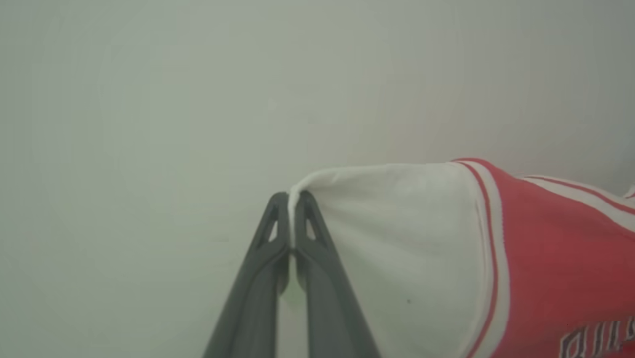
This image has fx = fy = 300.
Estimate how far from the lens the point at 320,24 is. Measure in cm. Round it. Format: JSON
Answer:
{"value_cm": 25}
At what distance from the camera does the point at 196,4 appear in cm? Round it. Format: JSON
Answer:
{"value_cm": 23}
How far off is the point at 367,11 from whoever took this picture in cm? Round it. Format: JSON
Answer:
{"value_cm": 25}
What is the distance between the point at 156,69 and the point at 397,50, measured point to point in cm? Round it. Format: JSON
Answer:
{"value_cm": 21}
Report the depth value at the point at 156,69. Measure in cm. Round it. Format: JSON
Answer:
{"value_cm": 24}
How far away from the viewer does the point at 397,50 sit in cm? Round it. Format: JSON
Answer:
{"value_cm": 27}
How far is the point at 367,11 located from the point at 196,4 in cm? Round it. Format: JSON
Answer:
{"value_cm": 14}
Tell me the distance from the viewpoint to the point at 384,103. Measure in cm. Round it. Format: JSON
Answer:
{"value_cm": 28}
